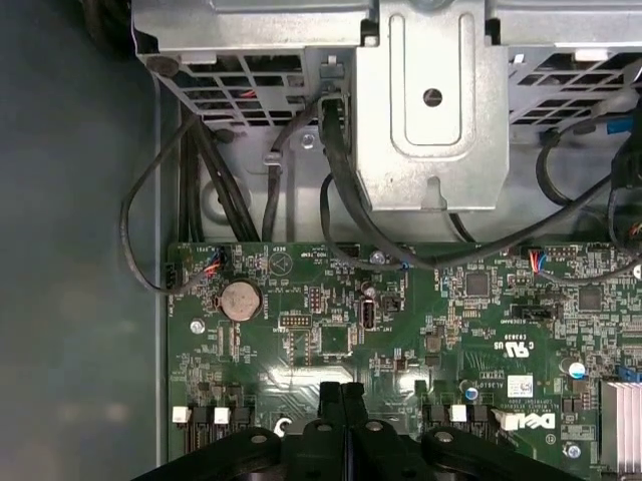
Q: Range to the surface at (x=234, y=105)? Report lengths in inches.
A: Approx. 7.2 in.
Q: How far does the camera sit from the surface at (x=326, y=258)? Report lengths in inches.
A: Approx. 8.2 in.
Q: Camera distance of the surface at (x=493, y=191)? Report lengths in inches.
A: Approx. 4.9 in.
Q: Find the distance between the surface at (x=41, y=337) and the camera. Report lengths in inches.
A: Approx. 4.8 in.
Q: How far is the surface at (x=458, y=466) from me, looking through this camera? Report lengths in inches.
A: Approx. 4.0 in.
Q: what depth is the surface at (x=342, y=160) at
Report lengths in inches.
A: Approx. 5.4 in.
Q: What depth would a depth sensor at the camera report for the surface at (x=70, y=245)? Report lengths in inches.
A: Approx. 5.3 in.
